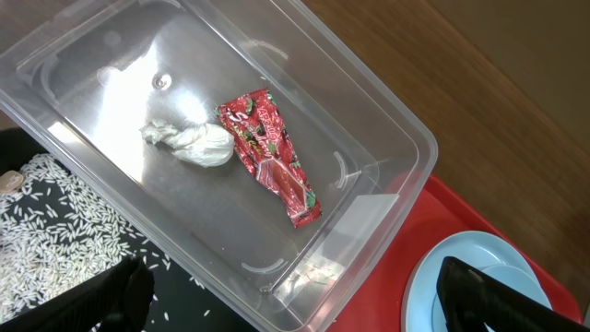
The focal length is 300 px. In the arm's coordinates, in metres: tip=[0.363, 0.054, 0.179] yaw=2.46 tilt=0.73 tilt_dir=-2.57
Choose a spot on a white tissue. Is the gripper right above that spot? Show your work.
White tissue: at (201, 144)
Where the gripper would land: (237, 249)
Offset right in the image ≈ -0.037 m
Offset up in the image ≈ 0.084 m
Image right, in the arm's axes = (cos(yaw), sin(yaw)) = (cos(2.46), sin(2.46)) = (-0.777, 0.630)
Image up, in the arm's axes = (-sin(yaw), cos(yaw)) = (-0.630, -0.777)
Move = offset right · image right + offset up · image up = -0.037 · (-0.777, 0.630) + 0.084 · (-0.630, -0.777) = (-0.024, -0.089) m
New position = tip + move = (0.363, 0.054) + (-0.024, -0.089) = (0.339, -0.035) m
Length of the move = √((-0.024)² + (-0.089)²) = 0.092 m
Lined up (within 0.02 m)? 0.092 ≥ 0.02, so no
